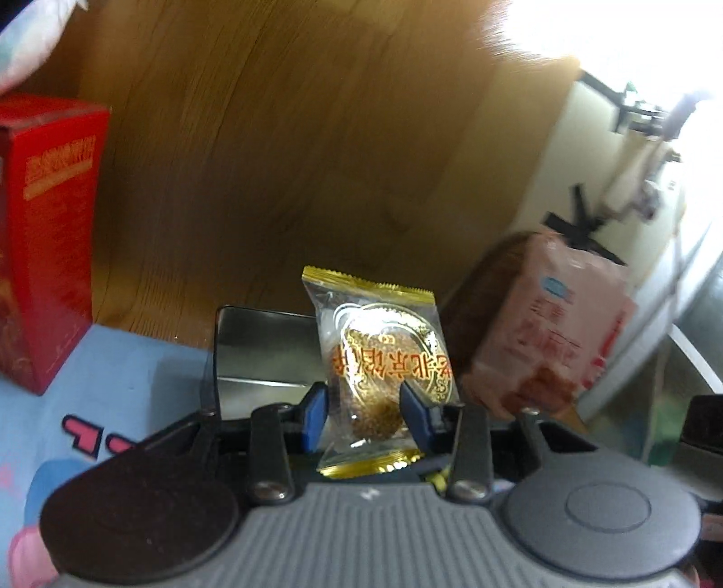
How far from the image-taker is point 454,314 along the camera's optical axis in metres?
0.367

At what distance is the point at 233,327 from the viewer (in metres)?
0.228

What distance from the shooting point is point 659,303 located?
1.437ft

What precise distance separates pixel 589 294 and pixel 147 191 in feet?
1.407

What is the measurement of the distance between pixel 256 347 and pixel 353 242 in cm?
11.4

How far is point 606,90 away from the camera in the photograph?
0.230m

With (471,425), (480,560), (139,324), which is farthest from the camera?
(139,324)

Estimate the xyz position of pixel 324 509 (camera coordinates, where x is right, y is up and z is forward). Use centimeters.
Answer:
(-0.9, -3.8, 5.6)

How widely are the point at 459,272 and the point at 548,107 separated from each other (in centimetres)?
18.1

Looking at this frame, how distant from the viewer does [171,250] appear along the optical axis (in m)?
0.236

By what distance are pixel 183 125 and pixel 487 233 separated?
26.3cm

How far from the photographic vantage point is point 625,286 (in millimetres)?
310

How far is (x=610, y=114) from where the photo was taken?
0.251 meters

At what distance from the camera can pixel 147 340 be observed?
26.3 centimetres

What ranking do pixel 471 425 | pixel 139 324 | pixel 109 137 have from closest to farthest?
pixel 471 425 → pixel 109 137 → pixel 139 324

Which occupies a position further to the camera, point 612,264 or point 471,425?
point 612,264

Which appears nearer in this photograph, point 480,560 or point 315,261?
point 480,560

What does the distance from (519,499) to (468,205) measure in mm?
250

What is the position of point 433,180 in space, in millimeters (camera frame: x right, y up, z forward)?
(49, 100, 244)

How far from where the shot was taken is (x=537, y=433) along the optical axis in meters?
0.078

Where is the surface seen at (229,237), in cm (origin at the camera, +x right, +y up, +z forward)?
(-11.0, 5.7, 24.3)

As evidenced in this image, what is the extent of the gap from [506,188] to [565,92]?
0.116 meters

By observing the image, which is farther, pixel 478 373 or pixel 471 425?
pixel 478 373
